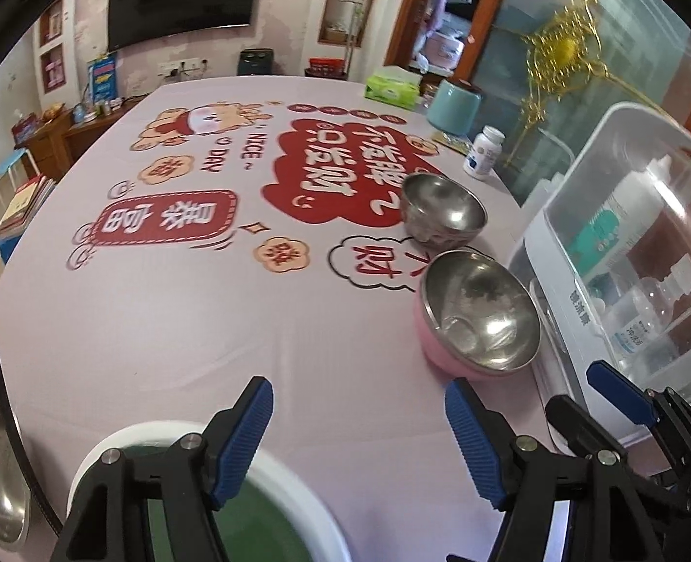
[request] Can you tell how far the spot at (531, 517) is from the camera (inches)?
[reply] Roughly 1.6 in
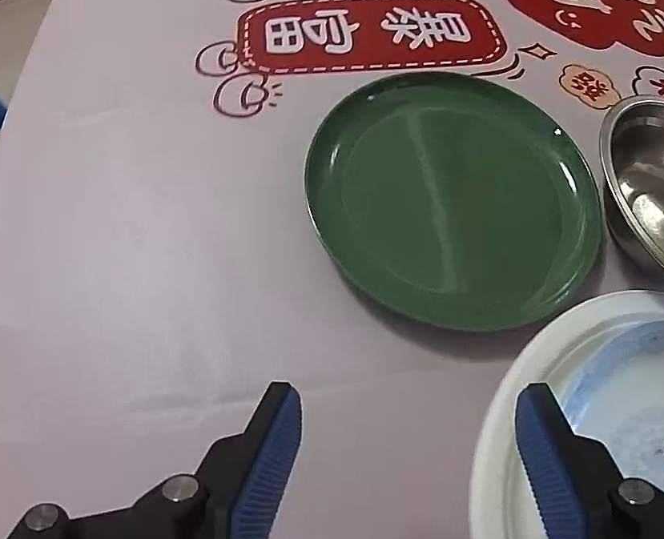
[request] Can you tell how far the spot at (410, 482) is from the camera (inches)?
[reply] Roughly 8.7 in
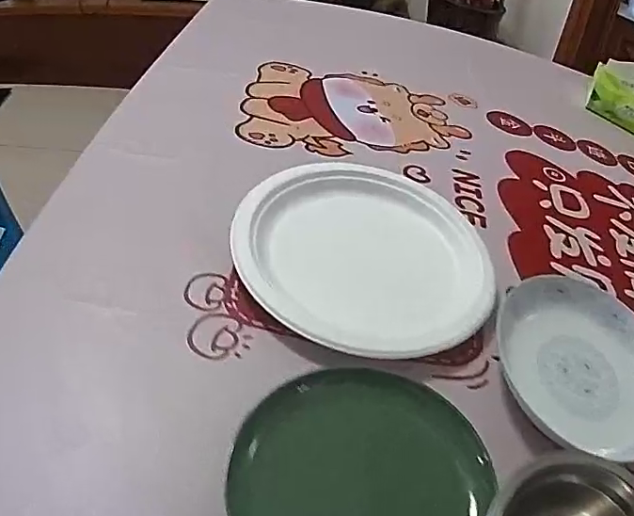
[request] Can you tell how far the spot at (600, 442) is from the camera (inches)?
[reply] Roughly 15.9 in
